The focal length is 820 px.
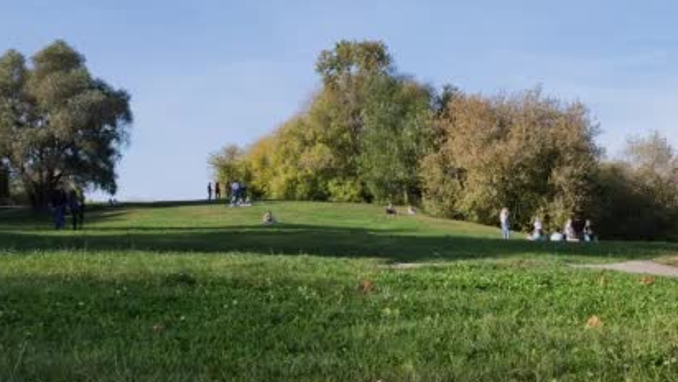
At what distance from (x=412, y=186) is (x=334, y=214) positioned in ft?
61.5

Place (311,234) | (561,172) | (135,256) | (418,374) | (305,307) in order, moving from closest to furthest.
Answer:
(418,374) < (305,307) < (135,256) < (311,234) < (561,172)

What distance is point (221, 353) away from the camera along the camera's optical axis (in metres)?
5.78

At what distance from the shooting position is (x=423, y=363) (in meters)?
5.31

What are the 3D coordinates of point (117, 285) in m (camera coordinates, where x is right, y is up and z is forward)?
(-2.82, -1.21, 10.70)

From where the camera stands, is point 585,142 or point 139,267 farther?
point 585,142

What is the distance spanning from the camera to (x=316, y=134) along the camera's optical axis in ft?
243

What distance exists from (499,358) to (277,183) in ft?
235

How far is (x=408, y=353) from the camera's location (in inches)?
225

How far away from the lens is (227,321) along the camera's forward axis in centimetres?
751

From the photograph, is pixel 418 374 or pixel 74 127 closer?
pixel 418 374

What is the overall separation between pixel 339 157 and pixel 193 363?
68.6 m

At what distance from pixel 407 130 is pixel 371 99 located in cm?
701

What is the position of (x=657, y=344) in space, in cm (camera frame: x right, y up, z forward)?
(239, -116, 604)

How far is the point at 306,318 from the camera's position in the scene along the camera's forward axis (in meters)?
7.81

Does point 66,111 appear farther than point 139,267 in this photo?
Yes

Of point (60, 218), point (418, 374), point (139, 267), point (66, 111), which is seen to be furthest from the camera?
point (66, 111)

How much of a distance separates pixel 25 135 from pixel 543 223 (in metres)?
39.3

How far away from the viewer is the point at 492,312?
8532 millimetres

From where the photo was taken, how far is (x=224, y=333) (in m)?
6.77

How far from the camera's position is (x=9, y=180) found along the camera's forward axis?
3174 inches

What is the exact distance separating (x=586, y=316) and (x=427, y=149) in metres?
54.8

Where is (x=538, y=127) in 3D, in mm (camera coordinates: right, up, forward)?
(13635, 4318, 55016)
